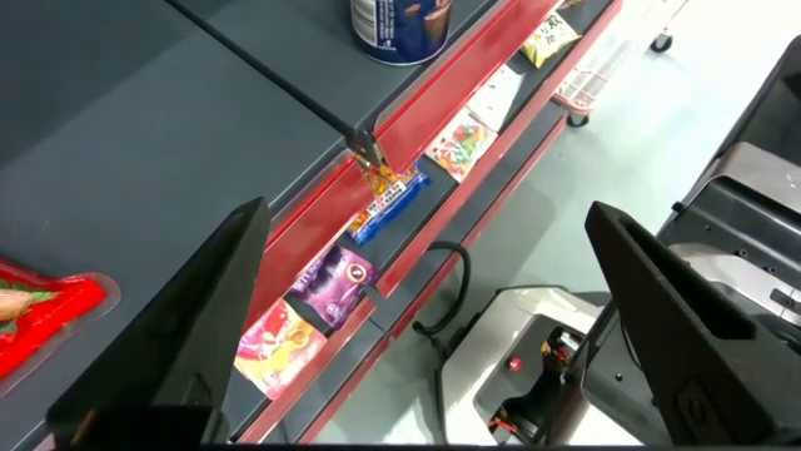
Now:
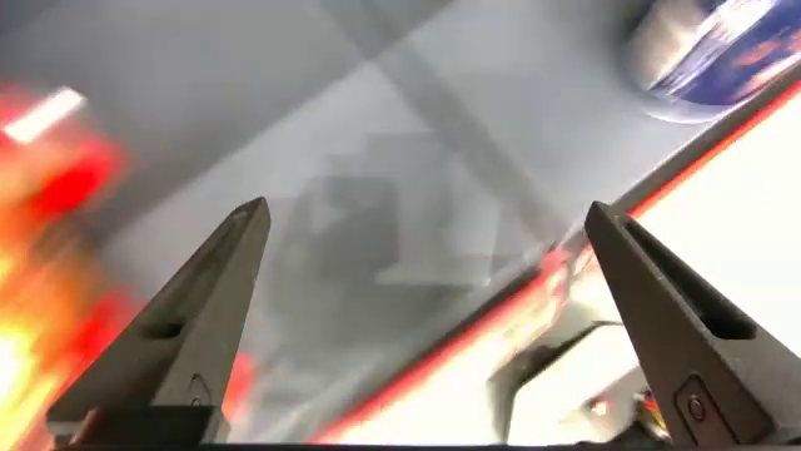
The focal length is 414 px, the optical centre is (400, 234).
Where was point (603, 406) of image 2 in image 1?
[517, 362]
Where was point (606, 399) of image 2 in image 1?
[517, 355]
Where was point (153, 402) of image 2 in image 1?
on the gripper
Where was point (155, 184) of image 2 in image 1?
out of view
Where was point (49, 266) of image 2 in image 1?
out of view
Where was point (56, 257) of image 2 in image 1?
out of view
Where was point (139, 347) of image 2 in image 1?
on the gripper
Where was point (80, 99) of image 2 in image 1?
out of view
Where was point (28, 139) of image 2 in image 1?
out of view
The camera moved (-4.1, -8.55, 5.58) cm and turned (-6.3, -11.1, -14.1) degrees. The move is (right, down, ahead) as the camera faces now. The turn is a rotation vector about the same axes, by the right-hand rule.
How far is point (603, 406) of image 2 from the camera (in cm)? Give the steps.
Same point in image 1: (517, 362)
Lens distortion: small
With the camera's turn undone = (517, 362) rotated by (6.3, 11.1, 14.1) degrees = (572, 356)
Parallax in y = 356 − 406 = -50 px
Pixels from centre = 356 − 234 = 122 px
Depth = (focal length × move down − pixels from centre × move ahead) / parallax = (414 × (-8.55) − 122 × 5.58) / (-50) = (-3539.7 − 680.76) / (-50) = -4220.46 / (-50) = 84.4 cm
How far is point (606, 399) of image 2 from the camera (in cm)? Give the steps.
Same point in image 1: (517, 355)
Lens distortion: small
With the camera's turn undone = (517, 355) rotated by (6.3, 11.1, 14.1) degrees = (574, 349)
Parallax in y = 349 − 399 = -50 px
Pixels from centre = 349 − 234 = 115 px
Depth = (focal length × move down − pixels from centre × move ahead) / parallax = (414 × (-8.55) − 115 × 5.58) / (-50) = (-3539.7 − 641.7) / (-50) = -4181.4 / (-50) = 83.6 cm
